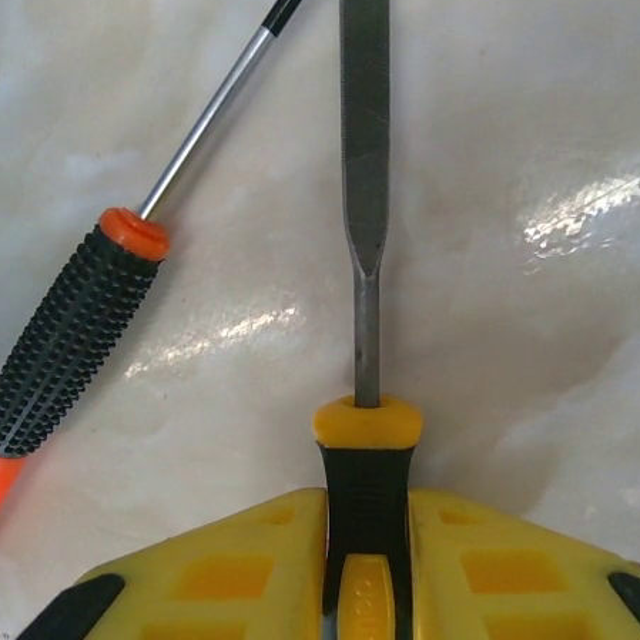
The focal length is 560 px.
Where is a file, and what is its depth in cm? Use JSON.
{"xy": [364, 170], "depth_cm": 8.7}
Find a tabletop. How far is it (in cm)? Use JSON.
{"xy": [620, 312], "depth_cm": 8.8}
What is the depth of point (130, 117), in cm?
9.2
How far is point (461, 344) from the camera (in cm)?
9.2
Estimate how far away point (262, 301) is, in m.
0.094
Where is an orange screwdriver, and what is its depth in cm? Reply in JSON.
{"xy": [64, 341], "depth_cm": 8.8}
